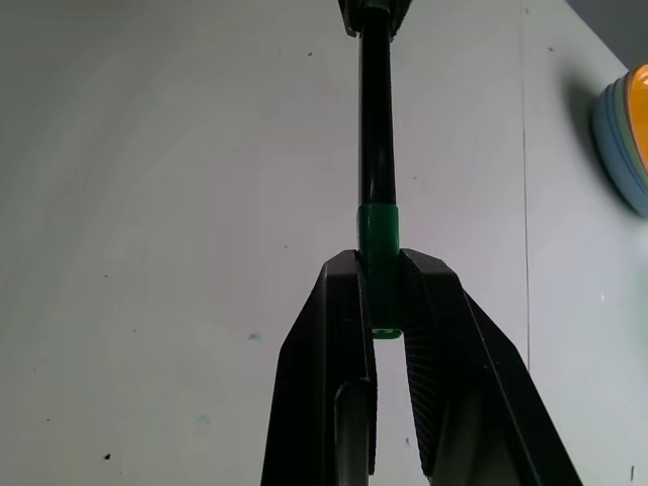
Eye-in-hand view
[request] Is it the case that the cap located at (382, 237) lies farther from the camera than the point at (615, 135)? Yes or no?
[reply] No.
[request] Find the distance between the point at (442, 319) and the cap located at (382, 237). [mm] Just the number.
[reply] 32
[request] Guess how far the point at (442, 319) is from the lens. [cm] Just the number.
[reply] 6.9
